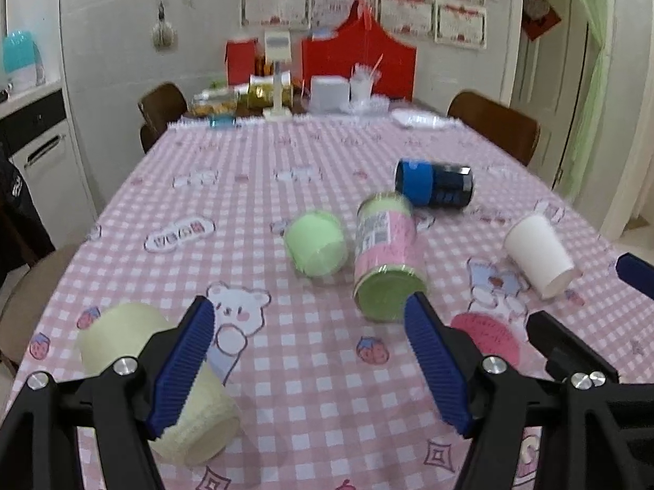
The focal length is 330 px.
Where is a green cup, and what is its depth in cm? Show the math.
Position in the image: (315, 241)
Opposite edges: (307, 212), (324, 275)
Size in pixels = √((324 − 307)² + (275 − 212)²) = 65 px
Actual size ≈ 6.6 cm
Distance = focal length × actual size ÷ size in pixels = 330 × 6.6 ÷ 65 = 33.5 cm
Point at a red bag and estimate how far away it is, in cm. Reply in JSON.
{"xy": [359, 40], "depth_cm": 101.5}
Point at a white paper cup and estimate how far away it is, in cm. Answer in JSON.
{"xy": [531, 241], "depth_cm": 31.5}
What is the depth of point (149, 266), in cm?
34.6
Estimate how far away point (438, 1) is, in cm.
112.5
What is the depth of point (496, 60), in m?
1.285
